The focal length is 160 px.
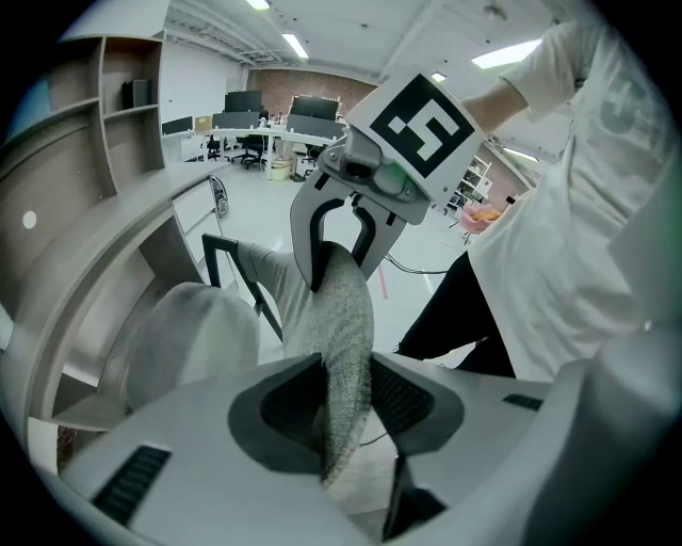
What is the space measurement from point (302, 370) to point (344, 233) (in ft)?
5.312

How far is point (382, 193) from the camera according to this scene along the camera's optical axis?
11.9 centimetres

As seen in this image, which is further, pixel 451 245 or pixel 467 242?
pixel 467 242

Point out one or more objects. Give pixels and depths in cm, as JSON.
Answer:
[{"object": "grey woven-fabric backrest", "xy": [346, 310], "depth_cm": 11.2}]

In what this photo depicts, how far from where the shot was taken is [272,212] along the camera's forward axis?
1.666m

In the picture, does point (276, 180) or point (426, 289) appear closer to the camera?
point (426, 289)

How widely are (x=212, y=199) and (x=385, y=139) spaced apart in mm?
746

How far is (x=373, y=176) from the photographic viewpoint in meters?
0.101

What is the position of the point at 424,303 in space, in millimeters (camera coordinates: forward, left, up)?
(1264, -716, -252)

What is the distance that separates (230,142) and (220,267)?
11.125 feet

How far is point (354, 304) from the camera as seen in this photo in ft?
0.373

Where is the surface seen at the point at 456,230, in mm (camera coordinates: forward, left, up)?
(2776, -2346, 874)

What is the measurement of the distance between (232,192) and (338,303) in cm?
250.7

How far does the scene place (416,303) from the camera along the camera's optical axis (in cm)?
123.9

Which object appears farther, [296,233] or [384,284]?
[384,284]

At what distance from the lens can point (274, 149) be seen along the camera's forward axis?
206.9 cm

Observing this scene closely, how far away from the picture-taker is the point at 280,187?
2.160 m

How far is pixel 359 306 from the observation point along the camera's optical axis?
0.112 m
